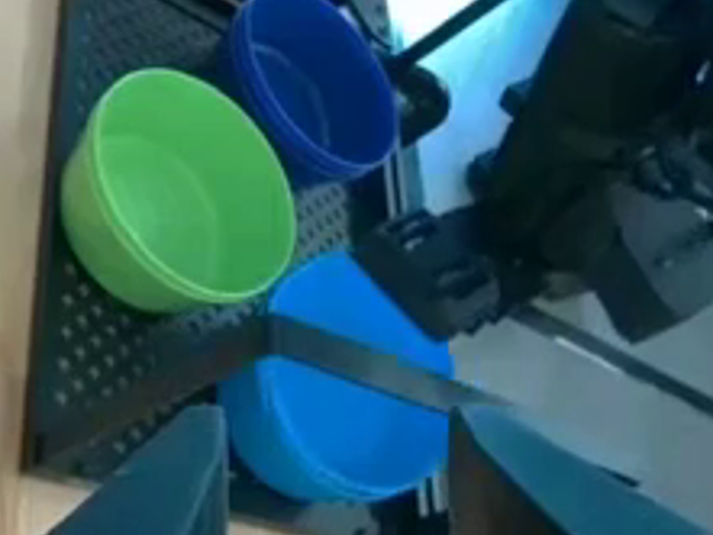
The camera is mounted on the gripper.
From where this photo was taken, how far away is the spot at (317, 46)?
63.9 cm
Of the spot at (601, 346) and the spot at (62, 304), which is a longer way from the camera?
The spot at (601, 346)
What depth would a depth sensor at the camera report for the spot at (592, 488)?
8.7 cm
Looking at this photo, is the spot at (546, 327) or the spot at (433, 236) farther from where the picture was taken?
The spot at (546, 327)
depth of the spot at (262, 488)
51.3 cm
